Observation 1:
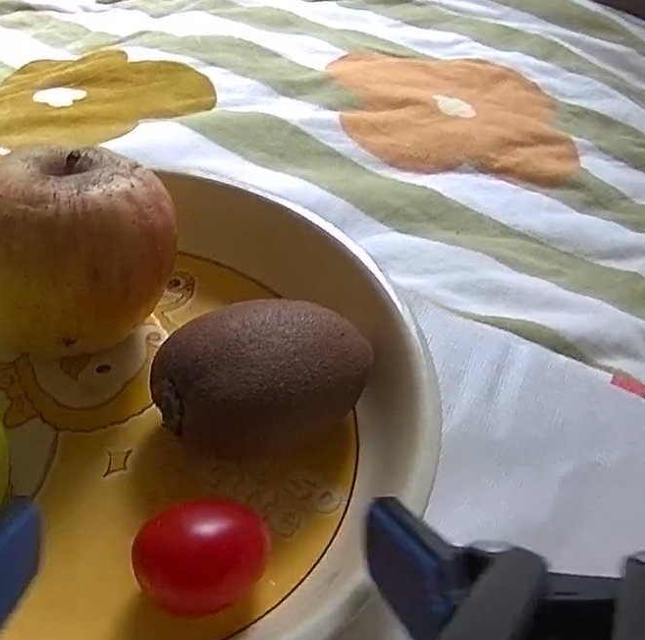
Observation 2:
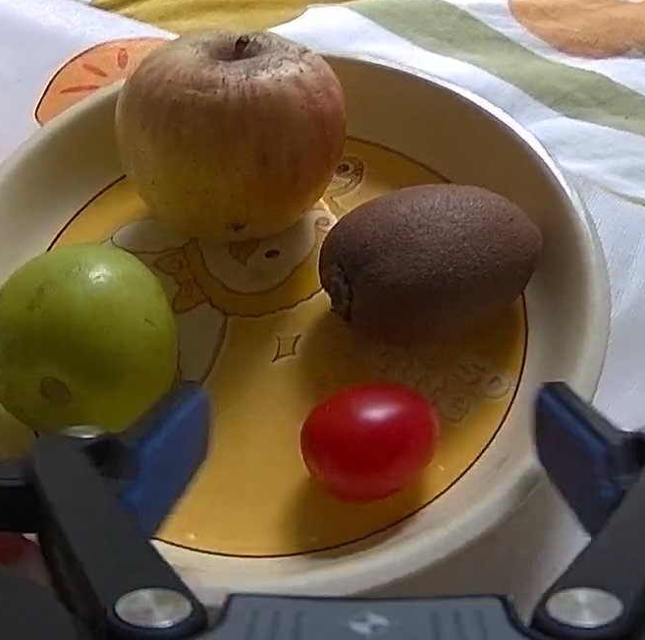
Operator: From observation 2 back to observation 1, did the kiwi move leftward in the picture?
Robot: Yes.
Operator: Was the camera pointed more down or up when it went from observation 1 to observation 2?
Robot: Down.
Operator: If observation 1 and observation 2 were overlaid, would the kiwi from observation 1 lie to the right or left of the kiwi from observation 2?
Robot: Left.
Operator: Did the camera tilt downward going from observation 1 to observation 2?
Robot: Yes.
